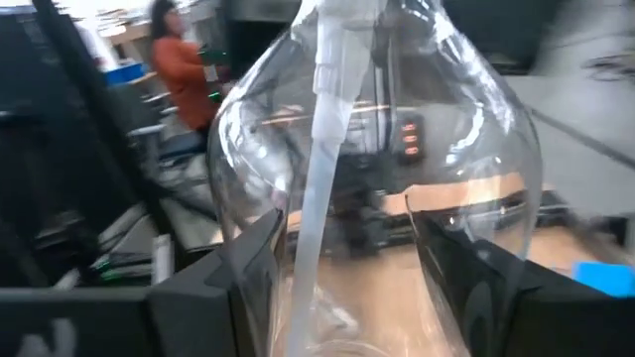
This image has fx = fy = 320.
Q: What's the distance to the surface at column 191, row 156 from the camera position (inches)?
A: 131.1in
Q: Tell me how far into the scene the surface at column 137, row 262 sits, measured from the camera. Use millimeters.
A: 784mm
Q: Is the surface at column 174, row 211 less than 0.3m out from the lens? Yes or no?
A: no
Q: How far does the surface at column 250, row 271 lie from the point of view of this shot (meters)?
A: 0.071m
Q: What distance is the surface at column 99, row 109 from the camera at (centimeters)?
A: 53.0cm
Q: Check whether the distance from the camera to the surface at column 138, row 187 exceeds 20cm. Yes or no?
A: yes
